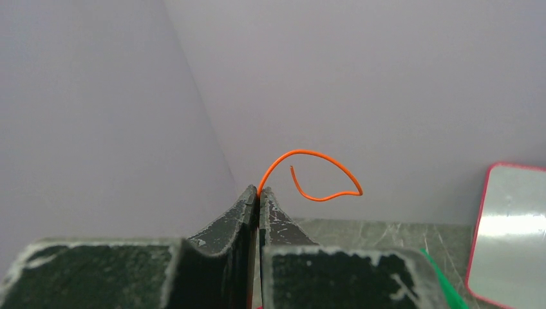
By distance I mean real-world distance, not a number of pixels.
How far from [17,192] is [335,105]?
22.15 inches

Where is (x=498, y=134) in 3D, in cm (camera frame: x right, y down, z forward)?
(48.1, -4.5, 58.4)

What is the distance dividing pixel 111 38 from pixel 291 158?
1.587 ft

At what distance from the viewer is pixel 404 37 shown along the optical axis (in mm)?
519

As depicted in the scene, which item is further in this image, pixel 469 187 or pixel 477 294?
pixel 469 187

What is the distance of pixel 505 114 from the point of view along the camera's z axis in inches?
21.89

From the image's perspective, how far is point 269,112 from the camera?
27.06 inches

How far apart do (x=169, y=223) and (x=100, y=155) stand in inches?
8.16

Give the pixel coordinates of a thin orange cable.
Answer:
(322,155)

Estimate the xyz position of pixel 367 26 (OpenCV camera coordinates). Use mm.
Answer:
(180, -247, 523)

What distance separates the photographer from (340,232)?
80.4 centimetres

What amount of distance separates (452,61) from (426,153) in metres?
0.216

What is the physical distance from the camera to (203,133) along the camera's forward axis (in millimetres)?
700

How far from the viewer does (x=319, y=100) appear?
63.6 cm

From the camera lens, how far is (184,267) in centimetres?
3.3

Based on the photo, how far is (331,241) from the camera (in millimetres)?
786

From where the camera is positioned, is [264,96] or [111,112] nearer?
[111,112]

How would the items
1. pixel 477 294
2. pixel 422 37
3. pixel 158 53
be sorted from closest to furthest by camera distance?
pixel 422 37 → pixel 158 53 → pixel 477 294
